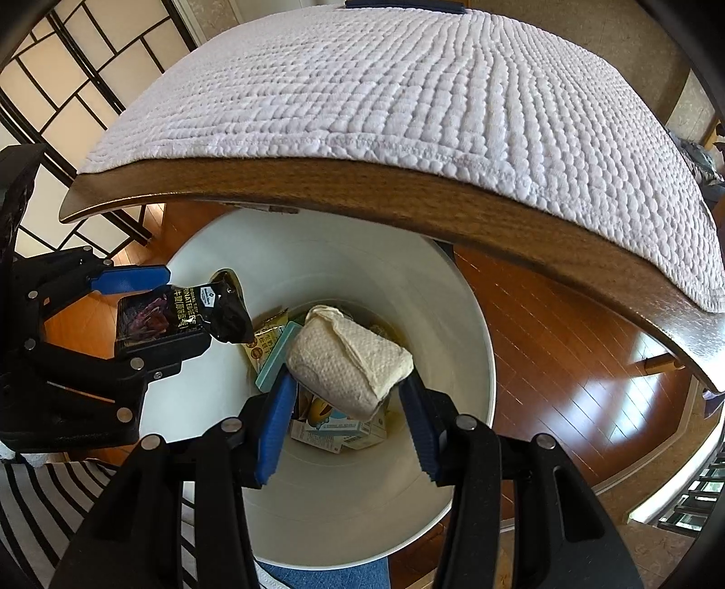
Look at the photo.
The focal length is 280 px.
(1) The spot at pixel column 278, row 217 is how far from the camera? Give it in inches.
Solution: 8.2
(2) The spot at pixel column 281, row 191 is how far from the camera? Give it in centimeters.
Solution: 10.7
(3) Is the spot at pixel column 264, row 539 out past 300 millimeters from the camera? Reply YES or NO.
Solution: NO
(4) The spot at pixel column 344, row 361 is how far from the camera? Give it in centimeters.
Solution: 9.8
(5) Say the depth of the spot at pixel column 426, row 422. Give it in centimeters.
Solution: 7.8
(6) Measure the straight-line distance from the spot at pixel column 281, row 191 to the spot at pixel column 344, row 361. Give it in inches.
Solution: 2.8
